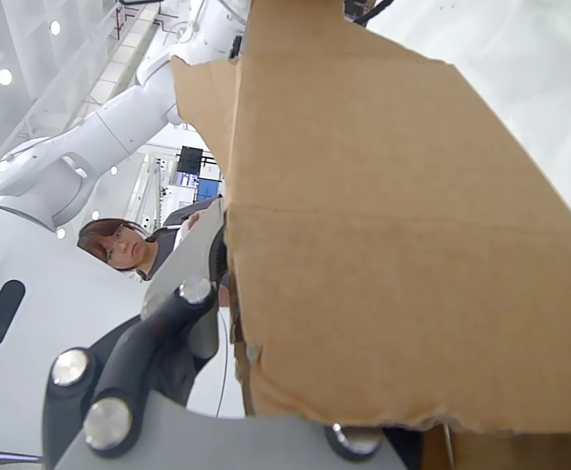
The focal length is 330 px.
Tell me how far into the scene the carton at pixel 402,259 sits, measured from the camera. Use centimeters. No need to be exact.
Looks like 8 cm.
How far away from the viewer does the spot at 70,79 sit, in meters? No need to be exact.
Around 5.00 m.
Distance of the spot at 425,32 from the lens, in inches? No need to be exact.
Roughly 15 in from the viewpoint.
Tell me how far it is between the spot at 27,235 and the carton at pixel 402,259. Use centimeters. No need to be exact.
About 44 cm.
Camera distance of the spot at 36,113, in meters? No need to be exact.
Somewhere near 4.57 m.
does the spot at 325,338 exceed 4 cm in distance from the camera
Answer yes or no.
yes
